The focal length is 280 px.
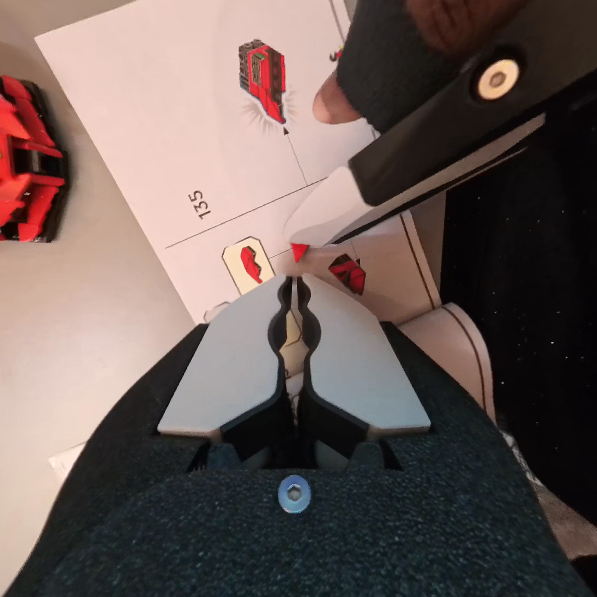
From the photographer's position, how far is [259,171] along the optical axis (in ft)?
0.446

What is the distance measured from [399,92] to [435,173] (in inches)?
0.94

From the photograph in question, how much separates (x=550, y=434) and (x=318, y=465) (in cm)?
13.5

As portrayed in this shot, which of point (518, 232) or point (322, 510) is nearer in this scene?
point (322, 510)

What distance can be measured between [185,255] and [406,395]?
0.115m

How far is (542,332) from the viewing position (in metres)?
0.157

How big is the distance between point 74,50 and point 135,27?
0.027m

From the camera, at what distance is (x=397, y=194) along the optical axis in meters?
0.076

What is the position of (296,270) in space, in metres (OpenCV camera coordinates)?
(-0.001, -0.015, 0.148)

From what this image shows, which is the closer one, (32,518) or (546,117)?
(546,117)

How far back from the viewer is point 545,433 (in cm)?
16.8

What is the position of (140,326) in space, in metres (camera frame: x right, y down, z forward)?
(-0.080, 0.014, 0.142)

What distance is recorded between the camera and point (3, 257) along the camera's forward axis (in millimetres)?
127

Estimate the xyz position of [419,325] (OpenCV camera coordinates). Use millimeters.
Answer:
(62, 14, 147)

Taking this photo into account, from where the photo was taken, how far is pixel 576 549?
0.847ft

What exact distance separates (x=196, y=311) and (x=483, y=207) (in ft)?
0.535

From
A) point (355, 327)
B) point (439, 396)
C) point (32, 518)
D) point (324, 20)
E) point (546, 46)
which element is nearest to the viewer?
point (546, 46)

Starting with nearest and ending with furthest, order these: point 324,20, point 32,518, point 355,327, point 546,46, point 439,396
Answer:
point 546,46
point 439,396
point 355,327
point 324,20
point 32,518

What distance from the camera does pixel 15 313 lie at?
0.434 ft

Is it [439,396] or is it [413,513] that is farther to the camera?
[439,396]

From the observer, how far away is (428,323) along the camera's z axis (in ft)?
0.481

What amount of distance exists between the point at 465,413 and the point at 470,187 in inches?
5.21

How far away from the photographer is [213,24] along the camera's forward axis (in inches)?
4.77
